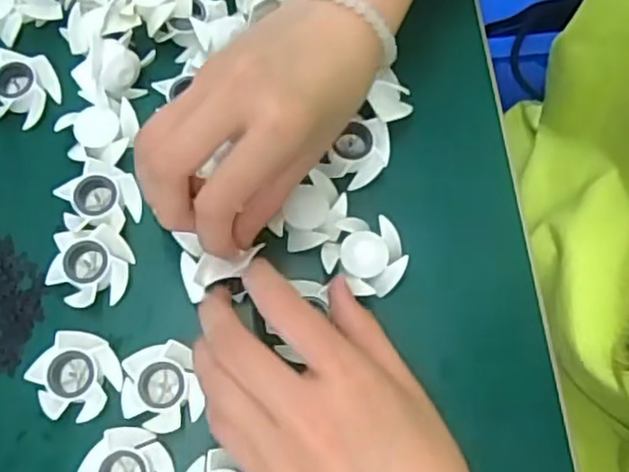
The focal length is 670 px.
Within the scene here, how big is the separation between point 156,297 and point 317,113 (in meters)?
0.136

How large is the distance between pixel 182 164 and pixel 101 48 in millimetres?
122

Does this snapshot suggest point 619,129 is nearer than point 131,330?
No

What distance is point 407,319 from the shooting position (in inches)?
13.96

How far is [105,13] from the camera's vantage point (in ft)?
1.191

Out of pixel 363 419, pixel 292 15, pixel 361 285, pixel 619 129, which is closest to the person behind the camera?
pixel 363 419

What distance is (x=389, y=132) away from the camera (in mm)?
361

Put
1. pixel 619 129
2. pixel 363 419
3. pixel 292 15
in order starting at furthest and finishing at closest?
pixel 619 129 → pixel 292 15 → pixel 363 419

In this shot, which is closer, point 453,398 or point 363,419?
point 363,419

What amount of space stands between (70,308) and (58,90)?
0.128 meters

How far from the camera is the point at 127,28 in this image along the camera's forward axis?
1.200ft

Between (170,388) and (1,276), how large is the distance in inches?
4.34

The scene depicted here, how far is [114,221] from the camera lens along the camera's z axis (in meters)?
0.342

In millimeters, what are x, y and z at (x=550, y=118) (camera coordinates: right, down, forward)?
(160, -80, 465)

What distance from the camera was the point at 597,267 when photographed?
1.323 feet

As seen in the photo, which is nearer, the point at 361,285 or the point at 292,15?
the point at 292,15

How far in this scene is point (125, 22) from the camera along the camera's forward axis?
36.4 cm

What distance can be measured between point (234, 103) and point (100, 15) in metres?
0.142

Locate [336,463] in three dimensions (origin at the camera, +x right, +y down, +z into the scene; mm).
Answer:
(8, 86, 254)

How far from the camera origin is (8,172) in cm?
36.2

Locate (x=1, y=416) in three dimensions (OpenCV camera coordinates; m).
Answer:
(-0.156, 0.090, 0.326)

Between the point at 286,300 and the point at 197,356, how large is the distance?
47 millimetres

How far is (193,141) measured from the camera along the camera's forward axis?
0.273 m
